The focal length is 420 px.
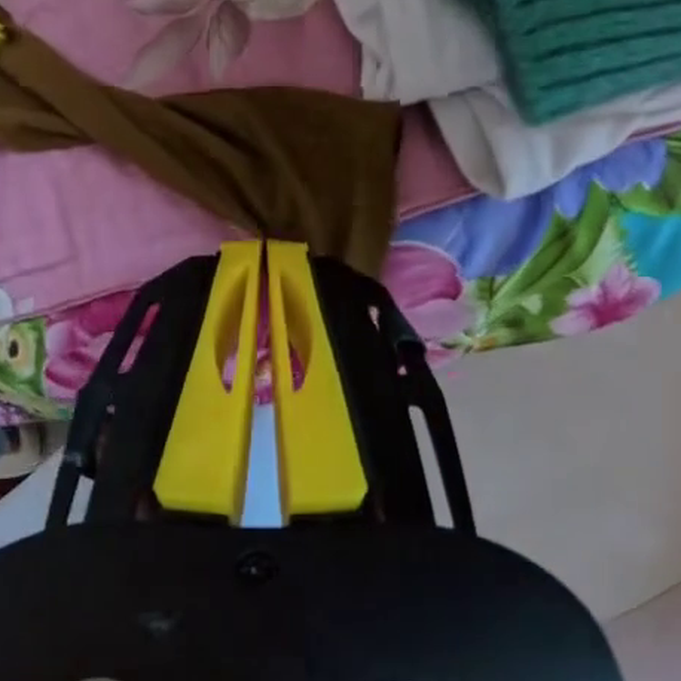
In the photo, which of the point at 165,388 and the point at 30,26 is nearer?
the point at 165,388

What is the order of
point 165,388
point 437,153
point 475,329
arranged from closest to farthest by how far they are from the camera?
point 165,388 < point 437,153 < point 475,329

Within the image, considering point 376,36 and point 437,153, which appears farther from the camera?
point 437,153

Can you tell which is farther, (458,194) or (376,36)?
(458,194)

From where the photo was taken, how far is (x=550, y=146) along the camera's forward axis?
0.14 meters

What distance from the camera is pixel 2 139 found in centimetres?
18.5

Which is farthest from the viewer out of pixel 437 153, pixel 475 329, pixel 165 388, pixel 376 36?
pixel 475 329

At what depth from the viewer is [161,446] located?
6.6 cm

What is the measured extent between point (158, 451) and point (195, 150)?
0.15 metres

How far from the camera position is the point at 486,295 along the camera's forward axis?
0.20 metres

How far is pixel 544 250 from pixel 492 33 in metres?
0.11

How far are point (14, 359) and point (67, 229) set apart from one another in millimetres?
95

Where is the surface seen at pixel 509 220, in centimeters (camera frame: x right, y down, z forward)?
(7.8, -5.0, 17.9)

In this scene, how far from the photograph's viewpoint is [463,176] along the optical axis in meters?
0.17

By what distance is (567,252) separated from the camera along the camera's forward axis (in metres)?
0.19

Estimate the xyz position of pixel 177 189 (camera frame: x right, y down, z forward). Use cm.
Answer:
(-7.6, -7.0, 17.6)

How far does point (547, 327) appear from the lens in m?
0.25

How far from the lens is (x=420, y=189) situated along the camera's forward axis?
17.3 centimetres

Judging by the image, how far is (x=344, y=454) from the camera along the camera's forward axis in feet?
0.23

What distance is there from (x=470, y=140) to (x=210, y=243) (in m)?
0.12

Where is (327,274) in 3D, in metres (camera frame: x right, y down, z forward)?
(-0.003, -0.016, 0.103)

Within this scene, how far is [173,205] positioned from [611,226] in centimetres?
21.7

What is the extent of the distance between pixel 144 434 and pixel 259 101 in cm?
15.9
